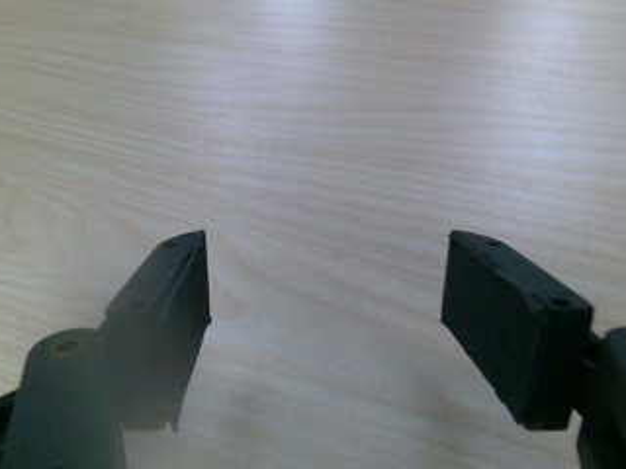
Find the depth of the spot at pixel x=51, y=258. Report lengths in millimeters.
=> 155 mm.
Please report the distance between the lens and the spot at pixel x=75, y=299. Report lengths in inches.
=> 5.6 in.
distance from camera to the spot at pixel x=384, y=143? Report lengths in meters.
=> 0.190 m.
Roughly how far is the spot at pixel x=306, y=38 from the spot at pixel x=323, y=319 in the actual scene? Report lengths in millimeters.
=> 194 mm.
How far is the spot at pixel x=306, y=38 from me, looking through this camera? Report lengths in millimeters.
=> 261 mm.
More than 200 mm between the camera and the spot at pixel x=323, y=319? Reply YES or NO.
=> NO.
